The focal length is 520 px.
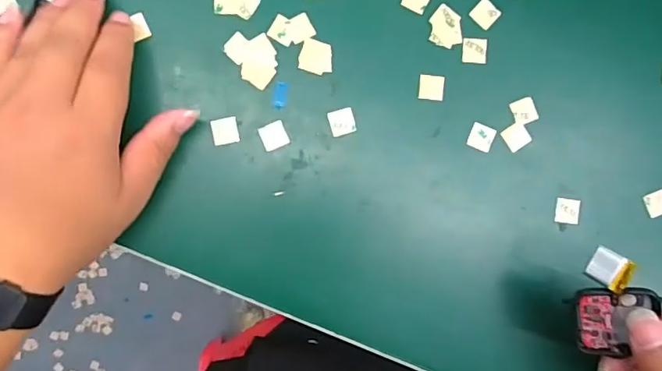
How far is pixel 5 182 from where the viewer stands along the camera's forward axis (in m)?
0.24

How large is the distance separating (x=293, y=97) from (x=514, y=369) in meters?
0.23

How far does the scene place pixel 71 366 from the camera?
3.300 ft

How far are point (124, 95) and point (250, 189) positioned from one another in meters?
0.09

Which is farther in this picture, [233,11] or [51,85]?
[233,11]

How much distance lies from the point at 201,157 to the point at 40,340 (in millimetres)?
890

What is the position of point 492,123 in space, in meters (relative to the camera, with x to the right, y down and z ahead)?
(0.104, -0.040, 0.336)

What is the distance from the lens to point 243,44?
32.4cm

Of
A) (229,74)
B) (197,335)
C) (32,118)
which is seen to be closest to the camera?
(32,118)

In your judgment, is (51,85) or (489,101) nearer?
(51,85)

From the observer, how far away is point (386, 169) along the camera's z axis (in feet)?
1.08

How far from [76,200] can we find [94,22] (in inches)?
4.04

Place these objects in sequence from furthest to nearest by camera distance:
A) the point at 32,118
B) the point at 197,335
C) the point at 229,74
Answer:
the point at 197,335 → the point at 229,74 → the point at 32,118

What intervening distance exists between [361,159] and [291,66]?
0.07 m

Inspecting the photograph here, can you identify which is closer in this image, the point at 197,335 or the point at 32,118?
the point at 32,118

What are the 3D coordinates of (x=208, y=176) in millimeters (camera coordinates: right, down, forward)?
(-75, -6, 322)

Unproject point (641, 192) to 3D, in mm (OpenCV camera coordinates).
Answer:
(204, 5, 344)

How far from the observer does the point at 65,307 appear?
1006 mm

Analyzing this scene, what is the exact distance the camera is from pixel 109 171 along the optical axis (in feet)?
0.90

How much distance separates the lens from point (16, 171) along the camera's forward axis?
0.24m

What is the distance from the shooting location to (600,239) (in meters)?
0.34

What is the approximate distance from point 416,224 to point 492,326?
0.283 ft

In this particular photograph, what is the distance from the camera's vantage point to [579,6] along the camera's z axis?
343mm
